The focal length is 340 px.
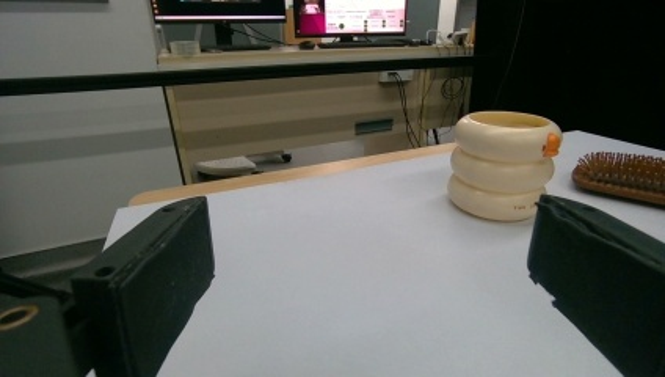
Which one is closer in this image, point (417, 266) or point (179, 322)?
point (179, 322)

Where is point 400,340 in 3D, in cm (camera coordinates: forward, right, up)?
(22.2, 4.4, -9.9)

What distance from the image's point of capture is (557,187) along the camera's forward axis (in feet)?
1.438

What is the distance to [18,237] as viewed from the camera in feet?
4.106

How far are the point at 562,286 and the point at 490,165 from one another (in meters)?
0.280

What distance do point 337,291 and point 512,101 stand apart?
4.937 ft

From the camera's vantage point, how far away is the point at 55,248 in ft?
4.309

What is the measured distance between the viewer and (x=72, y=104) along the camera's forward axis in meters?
1.156

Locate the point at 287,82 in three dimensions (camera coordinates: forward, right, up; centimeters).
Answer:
(145.2, -19.5, 45.1)

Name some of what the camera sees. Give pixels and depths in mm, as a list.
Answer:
- brush (620,173): 404 mm
- cup (502,165): 333 mm

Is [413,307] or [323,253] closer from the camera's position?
[413,307]

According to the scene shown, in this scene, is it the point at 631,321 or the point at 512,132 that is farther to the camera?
the point at 512,132

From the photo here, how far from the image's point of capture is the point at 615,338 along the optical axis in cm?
6.8

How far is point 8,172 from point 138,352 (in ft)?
5.061

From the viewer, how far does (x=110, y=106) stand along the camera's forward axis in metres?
1.204

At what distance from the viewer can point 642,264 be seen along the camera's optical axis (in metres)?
0.062

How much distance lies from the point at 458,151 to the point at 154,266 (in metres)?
0.348

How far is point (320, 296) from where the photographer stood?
0.262 m
